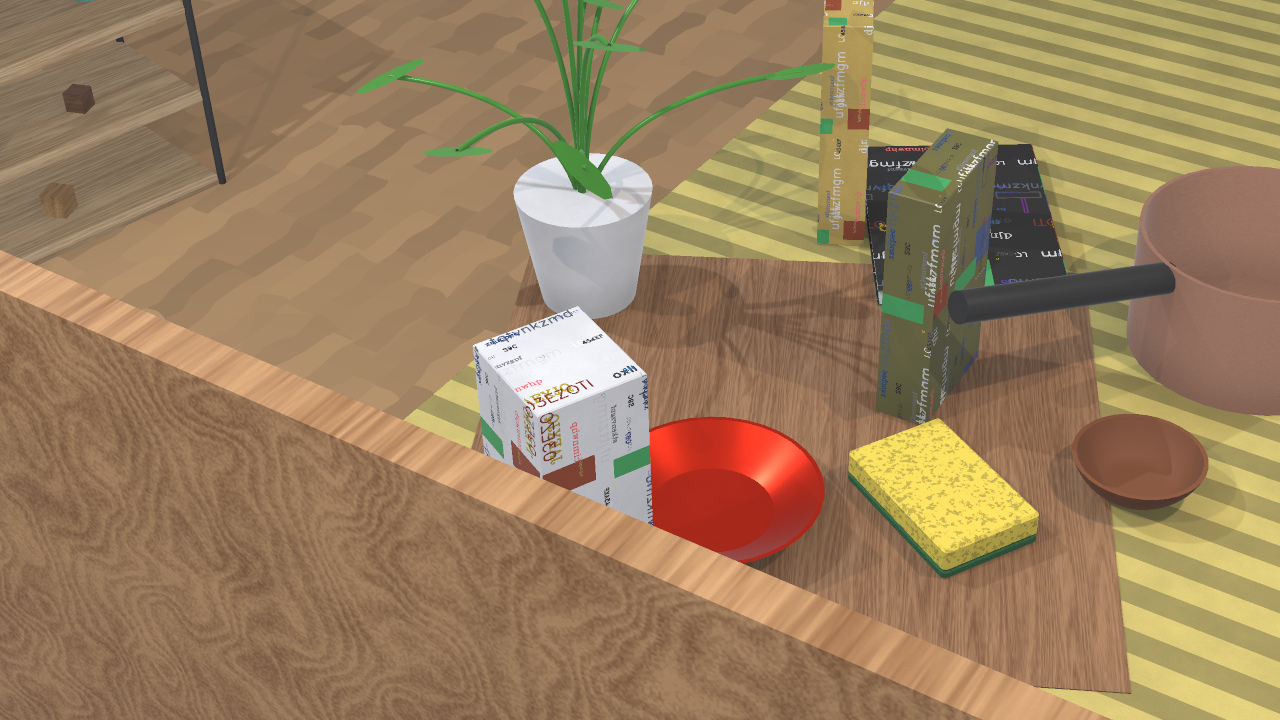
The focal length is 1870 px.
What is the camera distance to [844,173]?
4.609ft

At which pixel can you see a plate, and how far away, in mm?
[733,486], 1217 mm

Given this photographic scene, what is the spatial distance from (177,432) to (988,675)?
1.098ft

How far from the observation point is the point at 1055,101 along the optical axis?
1610mm

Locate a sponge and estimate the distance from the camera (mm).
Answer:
[942, 497], 1172 mm

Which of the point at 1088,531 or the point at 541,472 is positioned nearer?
the point at 541,472

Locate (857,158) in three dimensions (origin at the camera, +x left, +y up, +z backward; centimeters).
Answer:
(-16.3, 15.1, -139.6)

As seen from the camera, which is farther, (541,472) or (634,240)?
(634,240)

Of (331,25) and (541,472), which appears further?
(331,25)

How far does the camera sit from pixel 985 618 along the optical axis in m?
1.121

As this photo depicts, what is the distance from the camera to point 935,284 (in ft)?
3.915

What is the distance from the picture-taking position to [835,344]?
52.86 inches

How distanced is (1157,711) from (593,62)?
2136mm

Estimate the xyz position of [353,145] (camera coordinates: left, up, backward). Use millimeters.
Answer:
(439, 329, -2863)

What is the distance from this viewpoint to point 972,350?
1.309m

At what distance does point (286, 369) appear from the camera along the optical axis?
7.928 ft

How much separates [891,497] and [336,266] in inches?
61.20

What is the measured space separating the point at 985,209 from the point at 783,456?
8.36 inches

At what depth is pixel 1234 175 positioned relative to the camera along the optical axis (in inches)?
52.76
